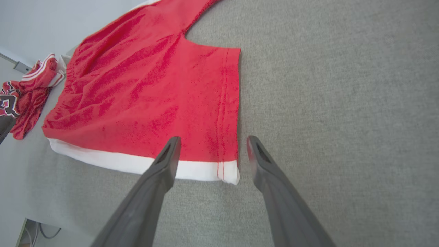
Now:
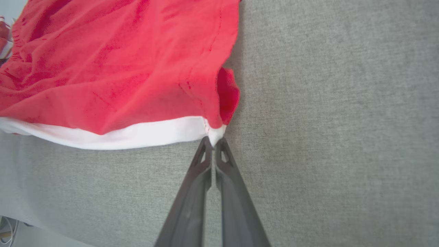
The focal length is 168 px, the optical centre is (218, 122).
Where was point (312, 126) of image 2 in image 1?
[288, 139]
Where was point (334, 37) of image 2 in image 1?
[303, 76]
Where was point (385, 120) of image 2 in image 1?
[338, 133]
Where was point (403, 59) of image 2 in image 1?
[351, 90]
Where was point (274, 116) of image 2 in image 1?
[263, 132]
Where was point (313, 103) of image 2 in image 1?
[289, 123]
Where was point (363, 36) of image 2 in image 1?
[323, 75]
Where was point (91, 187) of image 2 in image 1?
[126, 188]
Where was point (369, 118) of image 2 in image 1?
[327, 132]
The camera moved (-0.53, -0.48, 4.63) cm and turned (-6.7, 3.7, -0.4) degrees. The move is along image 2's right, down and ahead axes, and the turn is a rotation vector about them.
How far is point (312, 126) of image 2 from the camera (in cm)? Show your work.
In image 1: (288, 139)
Lens distortion: small
Without the rotation = (288, 139) rotated by (6.7, -3.7, 0.4) degrees = (275, 120)
Disparity in x = 275 - 312 = -37 px
Pixels from centre = 275 - 218 = 57 px
Depth = (focal length × move right - pixels from centre × move ahead) / disparity = (168 × (-0.53) - 57 × 4.63) / (-37) = (-89.04 - 263.91) / (-37) = -352.95 / (-37) = 9.5 cm
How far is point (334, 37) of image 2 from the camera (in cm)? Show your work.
In image 1: (303, 76)
Lens distortion: small
Without the rotation = (303, 76) rotated by (6.7, -3.7, 0.4) degrees = (293, 56)
Disparity in x = 293 - 334 = -41 px
Pixels from centre = 293 - 218 = 75 px
Depth = (focal length × move right - pixels from centre × move ahead) / disparity = (168 × (-0.53) - 75 × 4.63) / (-41) = (-89.04 - 347.25) / (-41) = -436.29 / (-41) = 10.6 cm
